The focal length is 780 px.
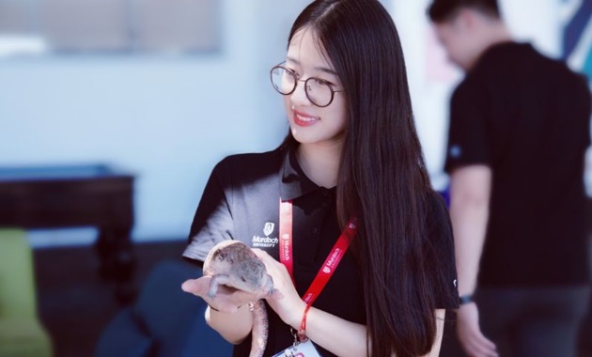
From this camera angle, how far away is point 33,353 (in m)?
2.70

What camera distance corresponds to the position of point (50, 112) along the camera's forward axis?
6.28 metres

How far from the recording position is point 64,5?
6.40 m

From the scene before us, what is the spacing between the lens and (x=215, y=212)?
1.31 m

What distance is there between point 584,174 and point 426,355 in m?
1.28

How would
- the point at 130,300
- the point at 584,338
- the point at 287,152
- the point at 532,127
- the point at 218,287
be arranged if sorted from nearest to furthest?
the point at 218,287 → the point at 287,152 → the point at 532,127 → the point at 584,338 → the point at 130,300

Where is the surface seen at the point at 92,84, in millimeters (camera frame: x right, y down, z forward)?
(-1679, -779, 6402)

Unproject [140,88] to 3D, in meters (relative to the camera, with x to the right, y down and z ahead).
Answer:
(-1.31, -0.75, 6.52)

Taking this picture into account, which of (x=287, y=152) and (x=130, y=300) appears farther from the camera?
(x=130, y=300)

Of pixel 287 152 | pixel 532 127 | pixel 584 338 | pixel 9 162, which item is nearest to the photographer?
pixel 287 152

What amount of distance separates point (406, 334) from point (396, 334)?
0.02 meters

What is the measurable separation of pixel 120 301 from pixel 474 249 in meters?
3.50

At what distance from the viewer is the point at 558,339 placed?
2324 mm

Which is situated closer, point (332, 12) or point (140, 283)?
point (332, 12)

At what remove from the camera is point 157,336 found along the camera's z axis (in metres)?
2.04

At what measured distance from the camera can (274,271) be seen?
1.20 metres

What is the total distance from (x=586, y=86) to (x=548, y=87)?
16 centimetres

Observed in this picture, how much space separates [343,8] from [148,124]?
5.48 metres

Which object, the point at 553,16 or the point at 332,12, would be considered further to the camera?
the point at 553,16

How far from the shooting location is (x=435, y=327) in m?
1.29

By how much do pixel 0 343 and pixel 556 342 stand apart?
183cm

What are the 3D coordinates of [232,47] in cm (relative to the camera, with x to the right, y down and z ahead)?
(-55, -114, 673)

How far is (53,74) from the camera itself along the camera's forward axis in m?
6.30
